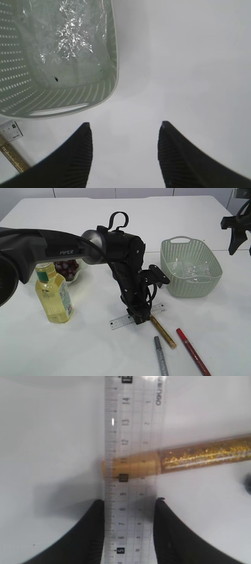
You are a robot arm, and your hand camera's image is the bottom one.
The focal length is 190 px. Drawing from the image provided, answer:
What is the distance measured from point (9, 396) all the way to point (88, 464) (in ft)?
0.178

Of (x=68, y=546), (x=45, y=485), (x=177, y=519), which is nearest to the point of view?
(x=68, y=546)

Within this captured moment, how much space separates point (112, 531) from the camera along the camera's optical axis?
0.118 meters

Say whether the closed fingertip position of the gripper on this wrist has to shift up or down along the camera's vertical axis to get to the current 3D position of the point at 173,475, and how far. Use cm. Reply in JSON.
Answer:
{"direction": "up", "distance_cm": 2.5}

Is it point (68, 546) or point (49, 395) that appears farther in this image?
point (49, 395)

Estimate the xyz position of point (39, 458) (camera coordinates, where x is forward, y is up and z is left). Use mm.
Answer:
(110, 3, 49)

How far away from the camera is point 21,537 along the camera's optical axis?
121mm

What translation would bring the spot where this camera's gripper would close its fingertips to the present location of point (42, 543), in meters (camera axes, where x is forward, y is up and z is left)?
(0.002, -0.019, 0.055)

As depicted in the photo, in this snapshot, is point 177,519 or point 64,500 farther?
point 64,500

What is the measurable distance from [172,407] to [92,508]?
0.071m

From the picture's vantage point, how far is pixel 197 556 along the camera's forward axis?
0.211ft

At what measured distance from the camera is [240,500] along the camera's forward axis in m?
0.124

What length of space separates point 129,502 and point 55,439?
55 mm

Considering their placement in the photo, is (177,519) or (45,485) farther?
(45,485)

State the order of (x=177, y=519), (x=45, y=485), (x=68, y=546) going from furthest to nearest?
(x=45, y=485) → (x=177, y=519) → (x=68, y=546)

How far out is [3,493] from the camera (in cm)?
11.4

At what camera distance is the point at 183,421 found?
111mm

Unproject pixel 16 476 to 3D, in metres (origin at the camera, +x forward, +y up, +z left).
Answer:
(0.112, -0.007, 0.063)

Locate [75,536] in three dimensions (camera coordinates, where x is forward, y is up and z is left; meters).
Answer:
(0.079, -0.029, 0.020)

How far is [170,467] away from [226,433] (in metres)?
0.040

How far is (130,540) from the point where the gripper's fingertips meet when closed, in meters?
0.016

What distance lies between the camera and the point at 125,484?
0.109m

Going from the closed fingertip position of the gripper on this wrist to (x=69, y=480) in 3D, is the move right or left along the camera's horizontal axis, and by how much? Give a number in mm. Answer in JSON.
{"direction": "left", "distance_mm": 36}

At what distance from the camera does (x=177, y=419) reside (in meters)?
0.110

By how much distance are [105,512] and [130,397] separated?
66 millimetres

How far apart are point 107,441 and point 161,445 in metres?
0.032

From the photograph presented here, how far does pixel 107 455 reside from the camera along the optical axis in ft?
0.349
